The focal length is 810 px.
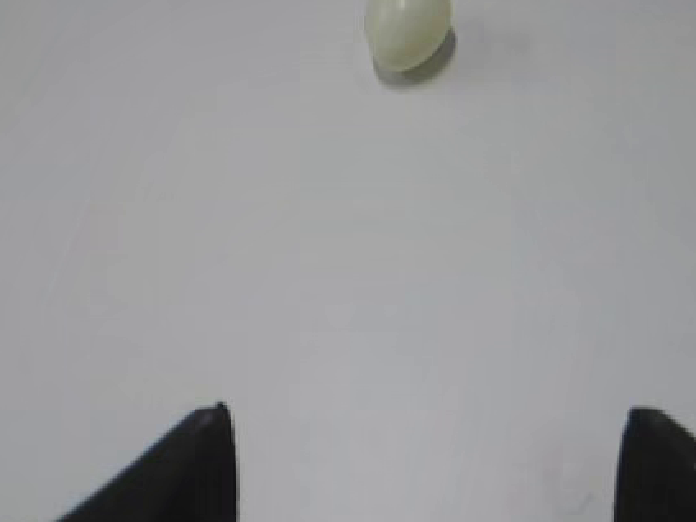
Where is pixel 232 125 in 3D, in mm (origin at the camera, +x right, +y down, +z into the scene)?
(-65, -76, 459)

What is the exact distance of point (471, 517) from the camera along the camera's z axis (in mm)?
330

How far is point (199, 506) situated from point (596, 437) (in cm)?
26.9

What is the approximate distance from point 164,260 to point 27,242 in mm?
76

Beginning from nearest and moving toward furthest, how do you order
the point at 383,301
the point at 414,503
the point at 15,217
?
the point at 414,503, the point at 383,301, the point at 15,217

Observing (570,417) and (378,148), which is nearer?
(570,417)

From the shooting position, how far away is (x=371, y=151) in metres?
0.437

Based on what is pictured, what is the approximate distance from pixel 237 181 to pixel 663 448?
14.10 inches

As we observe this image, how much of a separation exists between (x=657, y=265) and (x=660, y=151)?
0.069 m

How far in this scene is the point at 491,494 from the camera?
33.3cm

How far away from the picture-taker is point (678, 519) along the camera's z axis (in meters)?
0.093

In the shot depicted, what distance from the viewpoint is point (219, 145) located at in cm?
45.3

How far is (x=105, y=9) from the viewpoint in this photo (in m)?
0.525

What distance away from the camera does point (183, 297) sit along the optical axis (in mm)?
404

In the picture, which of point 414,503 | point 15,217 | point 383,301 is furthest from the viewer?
point 15,217

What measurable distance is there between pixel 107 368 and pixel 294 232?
0.361 ft

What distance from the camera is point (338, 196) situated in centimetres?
42.4

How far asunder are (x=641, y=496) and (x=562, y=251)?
0.292 m

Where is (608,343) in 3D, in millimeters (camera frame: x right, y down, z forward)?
(118, 38, 359)

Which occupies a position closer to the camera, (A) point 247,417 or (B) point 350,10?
(A) point 247,417

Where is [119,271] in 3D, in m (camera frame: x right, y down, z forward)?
(-0.115, 0.005, 0.417)

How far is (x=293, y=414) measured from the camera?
364mm
